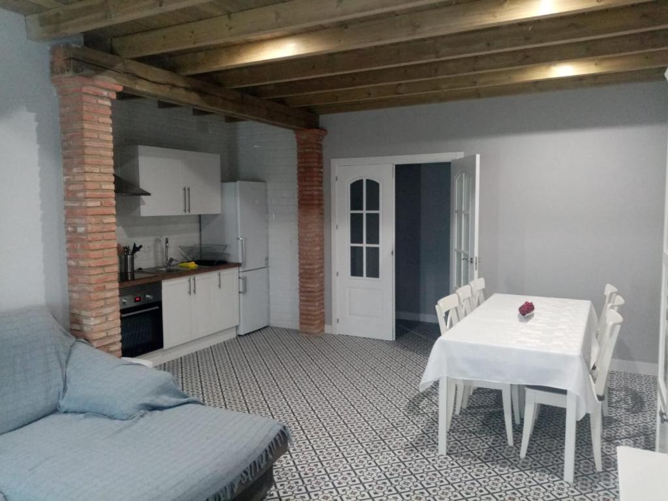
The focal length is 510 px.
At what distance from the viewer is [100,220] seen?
3.58 m

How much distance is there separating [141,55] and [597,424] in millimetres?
3852

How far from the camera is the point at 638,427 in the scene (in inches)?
144

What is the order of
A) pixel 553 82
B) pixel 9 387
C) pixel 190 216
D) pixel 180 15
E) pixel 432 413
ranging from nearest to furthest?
pixel 9 387 → pixel 180 15 → pixel 432 413 → pixel 553 82 → pixel 190 216

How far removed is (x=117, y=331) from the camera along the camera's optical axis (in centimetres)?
373

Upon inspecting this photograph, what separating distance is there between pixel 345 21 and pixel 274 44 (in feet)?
1.93

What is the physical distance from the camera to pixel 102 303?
3625mm

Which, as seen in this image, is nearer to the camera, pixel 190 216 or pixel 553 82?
pixel 553 82

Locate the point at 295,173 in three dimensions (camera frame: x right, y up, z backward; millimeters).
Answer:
(-493, 981, -6527)

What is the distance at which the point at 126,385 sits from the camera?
2914 millimetres

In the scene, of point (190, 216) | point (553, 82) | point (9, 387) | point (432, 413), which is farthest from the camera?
point (190, 216)

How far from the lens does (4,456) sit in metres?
2.42

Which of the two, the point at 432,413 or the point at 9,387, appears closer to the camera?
the point at 9,387

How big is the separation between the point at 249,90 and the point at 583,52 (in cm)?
298

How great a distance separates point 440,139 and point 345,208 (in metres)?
1.37

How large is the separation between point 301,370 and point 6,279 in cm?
263

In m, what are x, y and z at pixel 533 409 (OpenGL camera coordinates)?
(1.22, -0.98, -3.15)

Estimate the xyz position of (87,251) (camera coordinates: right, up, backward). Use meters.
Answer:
(-1.69, -0.01, -3.52)

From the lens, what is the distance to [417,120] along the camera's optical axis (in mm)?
5742

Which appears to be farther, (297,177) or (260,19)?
(297,177)

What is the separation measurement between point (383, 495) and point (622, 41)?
11.6 feet

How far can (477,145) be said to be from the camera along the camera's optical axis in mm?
5457

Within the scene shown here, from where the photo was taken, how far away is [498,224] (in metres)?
5.38
